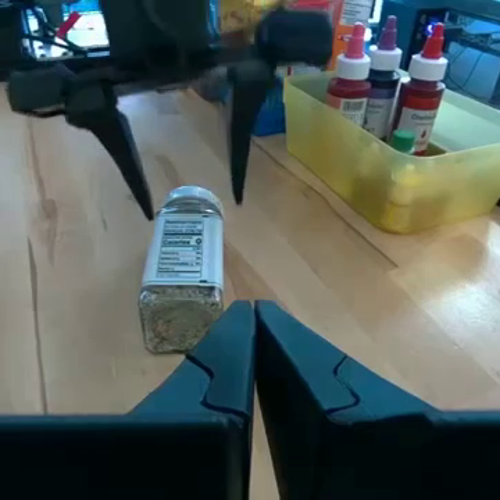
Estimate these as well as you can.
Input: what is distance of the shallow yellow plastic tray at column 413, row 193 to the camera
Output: 30.9 cm
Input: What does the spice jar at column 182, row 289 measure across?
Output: 4.0 cm
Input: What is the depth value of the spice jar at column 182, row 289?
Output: 22.4 cm
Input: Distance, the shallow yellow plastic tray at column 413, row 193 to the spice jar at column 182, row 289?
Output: 18.3 cm
